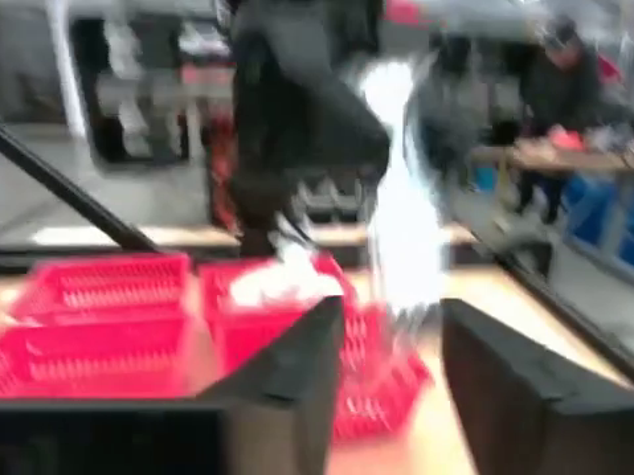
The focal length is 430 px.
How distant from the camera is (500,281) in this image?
57.6 cm

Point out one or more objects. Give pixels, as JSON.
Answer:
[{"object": "pale packet", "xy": [400, 237]}]

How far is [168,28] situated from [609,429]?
16.8cm

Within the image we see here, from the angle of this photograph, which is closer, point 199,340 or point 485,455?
point 485,455

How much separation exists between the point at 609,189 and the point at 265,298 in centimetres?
308.8

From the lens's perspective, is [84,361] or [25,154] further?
[25,154]

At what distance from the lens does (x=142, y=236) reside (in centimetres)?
59.6

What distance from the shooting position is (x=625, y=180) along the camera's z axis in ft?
8.30

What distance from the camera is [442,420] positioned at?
0.34 meters

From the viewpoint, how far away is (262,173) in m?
0.15

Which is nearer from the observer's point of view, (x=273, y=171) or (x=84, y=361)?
(x=273, y=171)

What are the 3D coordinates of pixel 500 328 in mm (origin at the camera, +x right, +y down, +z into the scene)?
(36, 18, 81)

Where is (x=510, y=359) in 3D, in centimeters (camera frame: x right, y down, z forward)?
(3.2, 2.0, 6.8)

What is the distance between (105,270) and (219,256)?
0.520ft

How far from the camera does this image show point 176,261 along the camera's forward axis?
19.89 inches

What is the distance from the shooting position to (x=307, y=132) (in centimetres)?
14.4

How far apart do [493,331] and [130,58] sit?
14.8cm

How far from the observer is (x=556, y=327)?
1.531ft
